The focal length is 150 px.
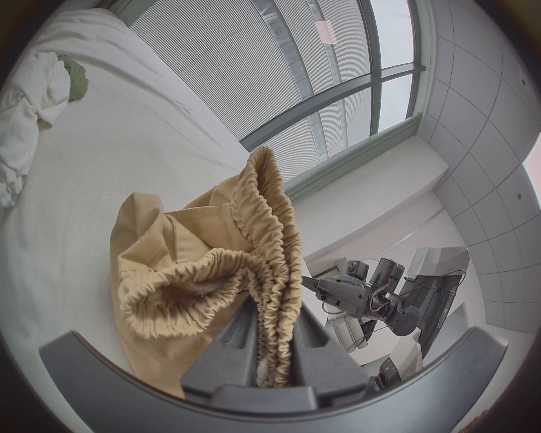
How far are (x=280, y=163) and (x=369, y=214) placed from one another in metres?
1.289

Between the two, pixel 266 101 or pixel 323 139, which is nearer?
pixel 266 101

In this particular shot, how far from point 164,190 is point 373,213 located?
2.049 m

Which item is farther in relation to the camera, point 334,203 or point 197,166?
point 334,203

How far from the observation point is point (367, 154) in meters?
1.651

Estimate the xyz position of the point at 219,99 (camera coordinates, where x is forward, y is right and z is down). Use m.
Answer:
(0.898, -0.383, -0.901)

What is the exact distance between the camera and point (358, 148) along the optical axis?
60.20 inches

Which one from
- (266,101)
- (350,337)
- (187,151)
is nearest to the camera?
(187,151)

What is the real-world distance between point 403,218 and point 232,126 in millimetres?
2780

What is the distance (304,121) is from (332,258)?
1.972 m

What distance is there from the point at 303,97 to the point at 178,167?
54.55 inches

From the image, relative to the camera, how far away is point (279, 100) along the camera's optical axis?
3.517 feet

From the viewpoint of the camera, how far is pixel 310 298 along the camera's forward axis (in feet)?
2.203

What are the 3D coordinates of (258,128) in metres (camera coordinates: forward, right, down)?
(1.239, -0.103, -0.828)

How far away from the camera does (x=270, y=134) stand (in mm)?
1203

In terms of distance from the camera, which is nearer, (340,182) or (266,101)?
(266,101)

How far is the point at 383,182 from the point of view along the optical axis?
163.3 cm

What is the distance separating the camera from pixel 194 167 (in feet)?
1.177

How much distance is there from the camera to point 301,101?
112.6 cm

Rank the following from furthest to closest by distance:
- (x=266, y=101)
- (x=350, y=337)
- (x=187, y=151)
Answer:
(x=350, y=337), (x=266, y=101), (x=187, y=151)

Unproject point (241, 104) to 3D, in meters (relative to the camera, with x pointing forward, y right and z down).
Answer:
(0.999, -0.228, -0.921)

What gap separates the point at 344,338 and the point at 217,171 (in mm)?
2396

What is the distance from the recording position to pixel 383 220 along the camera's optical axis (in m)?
1.791
